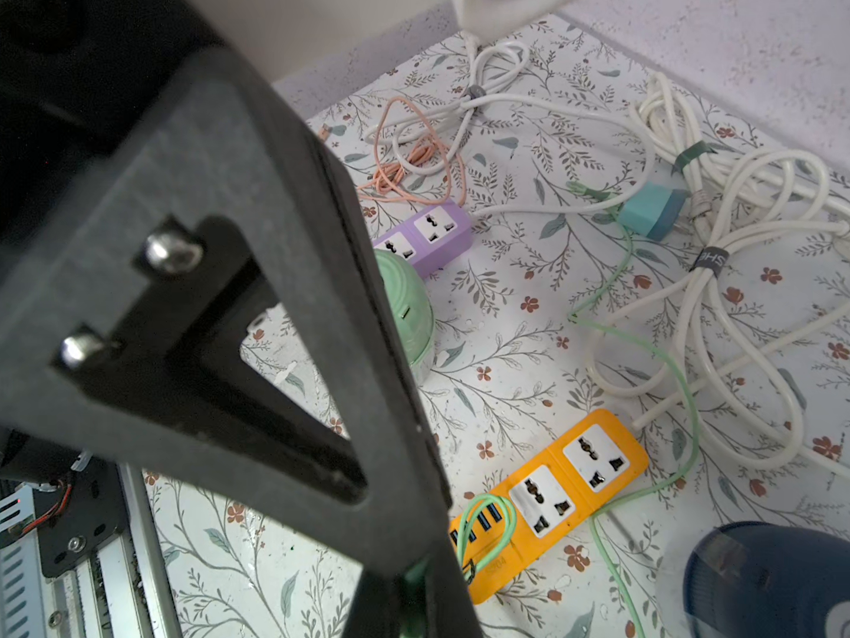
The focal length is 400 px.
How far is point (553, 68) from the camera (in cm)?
52.3
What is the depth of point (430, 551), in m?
0.079
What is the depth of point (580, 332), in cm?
36.1
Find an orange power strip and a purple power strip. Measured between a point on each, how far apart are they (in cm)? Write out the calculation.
Orange power strip: pixel (575, 476), depth ≈ 28.3 cm
Purple power strip: pixel (430, 237), depth ≈ 39.3 cm
Offset across the image ≈ 20.7 cm
Depth offset = 39.3 − 28.3 = 11.0 cm
Total distance = √(offset across the image² + depth offset²) = √(20.7² + 11.0²) = 23.4 cm
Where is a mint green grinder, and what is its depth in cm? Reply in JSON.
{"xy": [406, 292], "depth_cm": 27.4}
